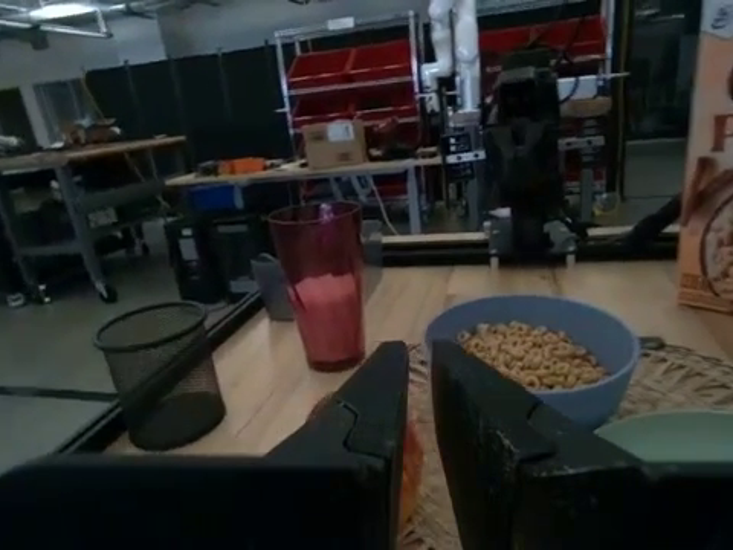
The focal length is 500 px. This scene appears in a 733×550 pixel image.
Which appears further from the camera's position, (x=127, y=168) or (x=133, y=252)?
(x=133, y=252)

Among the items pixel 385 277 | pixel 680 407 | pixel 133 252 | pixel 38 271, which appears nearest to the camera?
pixel 680 407

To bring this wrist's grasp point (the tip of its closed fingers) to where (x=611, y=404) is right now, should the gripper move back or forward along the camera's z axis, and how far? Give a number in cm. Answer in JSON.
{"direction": "forward", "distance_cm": 20.7}

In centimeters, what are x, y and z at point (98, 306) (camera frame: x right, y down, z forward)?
(-187.9, 22.0, 351.1)

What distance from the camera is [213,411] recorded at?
1.420 feet

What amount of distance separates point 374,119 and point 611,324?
4.454 m

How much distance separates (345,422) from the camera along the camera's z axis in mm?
67

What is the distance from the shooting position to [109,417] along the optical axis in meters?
0.440

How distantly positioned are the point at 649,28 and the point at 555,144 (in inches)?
221.22

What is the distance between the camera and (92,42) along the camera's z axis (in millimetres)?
5164

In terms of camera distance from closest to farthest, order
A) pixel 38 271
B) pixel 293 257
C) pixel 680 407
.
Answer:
pixel 680 407, pixel 293 257, pixel 38 271

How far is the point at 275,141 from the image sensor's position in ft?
16.309

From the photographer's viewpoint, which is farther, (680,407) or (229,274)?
(229,274)

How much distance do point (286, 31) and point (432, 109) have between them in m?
2.864

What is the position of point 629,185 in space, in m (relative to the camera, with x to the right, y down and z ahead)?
(2.638, -0.894, 4.852)

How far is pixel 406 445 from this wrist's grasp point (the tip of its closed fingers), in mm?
175

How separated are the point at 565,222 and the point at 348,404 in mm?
727

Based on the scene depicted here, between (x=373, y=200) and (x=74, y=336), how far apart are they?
2.296 meters

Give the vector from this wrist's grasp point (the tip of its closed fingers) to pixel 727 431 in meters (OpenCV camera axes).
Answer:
(0.220, 0.081, 0.199)

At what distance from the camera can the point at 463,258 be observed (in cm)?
77.3

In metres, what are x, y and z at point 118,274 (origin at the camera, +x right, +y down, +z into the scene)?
(-2.073, -0.006, 4.184)

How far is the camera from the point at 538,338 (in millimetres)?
394

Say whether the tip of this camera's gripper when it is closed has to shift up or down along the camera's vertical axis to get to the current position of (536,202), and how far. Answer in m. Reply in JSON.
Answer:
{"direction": "up", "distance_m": 0.125}

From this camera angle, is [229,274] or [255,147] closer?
[229,274]

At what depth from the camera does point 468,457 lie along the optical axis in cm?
7.9

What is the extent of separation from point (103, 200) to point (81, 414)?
1965 mm

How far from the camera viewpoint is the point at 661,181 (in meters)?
4.852
